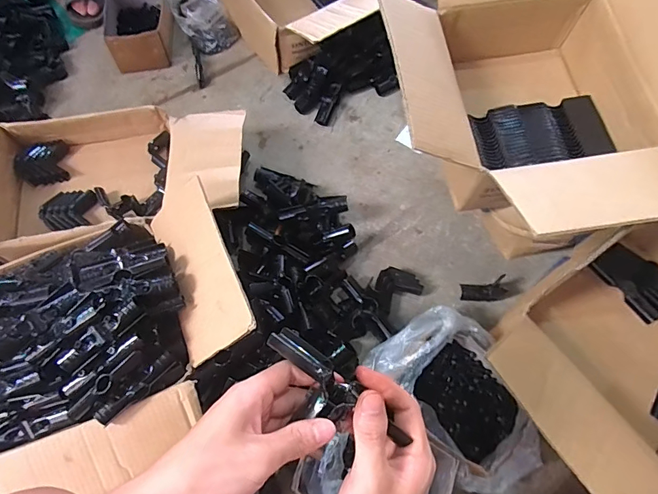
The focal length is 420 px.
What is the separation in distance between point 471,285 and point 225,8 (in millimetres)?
876

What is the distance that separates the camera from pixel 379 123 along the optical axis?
970mm

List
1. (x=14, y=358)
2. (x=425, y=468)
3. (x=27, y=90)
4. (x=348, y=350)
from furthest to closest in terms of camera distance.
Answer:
(x=27, y=90) → (x=348, y=350) → (x=14, y=358) → (x=425, y=468)

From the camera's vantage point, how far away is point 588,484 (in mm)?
521

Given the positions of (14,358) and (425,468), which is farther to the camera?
(14,358)

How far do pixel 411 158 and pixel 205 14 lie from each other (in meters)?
0.621

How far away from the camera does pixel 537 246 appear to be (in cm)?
80.9

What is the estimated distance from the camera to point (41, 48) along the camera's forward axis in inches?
39.77

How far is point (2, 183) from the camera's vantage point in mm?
773

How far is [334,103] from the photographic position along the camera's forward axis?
0.971 meters

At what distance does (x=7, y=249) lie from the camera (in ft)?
2.244

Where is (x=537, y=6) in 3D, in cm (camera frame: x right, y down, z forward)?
(35.2, -40.9, 77.1)

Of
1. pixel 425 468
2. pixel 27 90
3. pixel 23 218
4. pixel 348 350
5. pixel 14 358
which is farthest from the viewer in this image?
pixel 27 90

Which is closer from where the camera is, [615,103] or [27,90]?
[615,103]

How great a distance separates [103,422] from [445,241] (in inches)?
26.29

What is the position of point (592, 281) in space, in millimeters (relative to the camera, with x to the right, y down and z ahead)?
(441, 59, 759)

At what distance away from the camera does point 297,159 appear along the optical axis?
935 mm

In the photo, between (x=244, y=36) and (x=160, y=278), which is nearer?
(x=160, y=278)

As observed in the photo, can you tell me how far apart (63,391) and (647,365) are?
0.892 metres

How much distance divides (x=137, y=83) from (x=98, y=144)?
21.9cm

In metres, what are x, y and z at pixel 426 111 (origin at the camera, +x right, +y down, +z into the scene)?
(0.128, -0.181, 0.586)

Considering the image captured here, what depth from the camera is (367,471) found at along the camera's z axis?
29.5 cm

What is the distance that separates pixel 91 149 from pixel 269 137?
1.252 feet
